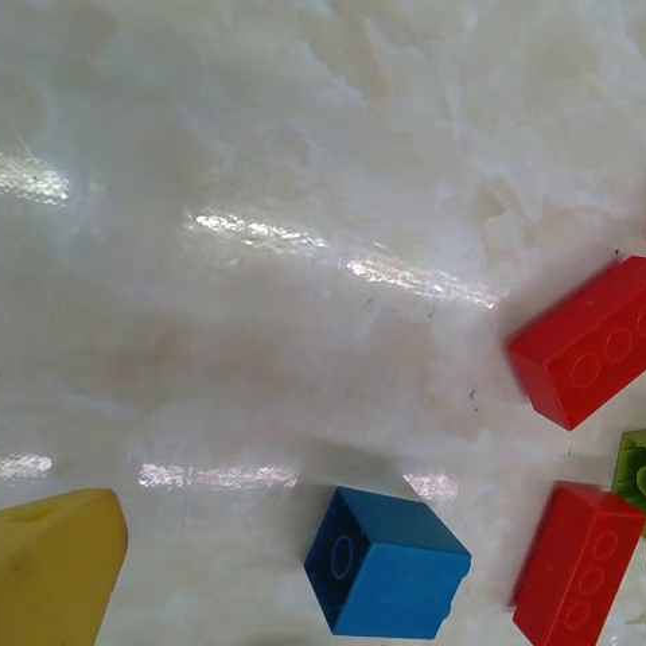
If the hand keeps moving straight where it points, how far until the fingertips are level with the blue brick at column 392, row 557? Approximately 4 cm
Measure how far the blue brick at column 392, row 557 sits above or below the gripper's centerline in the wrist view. Down: 6 cm
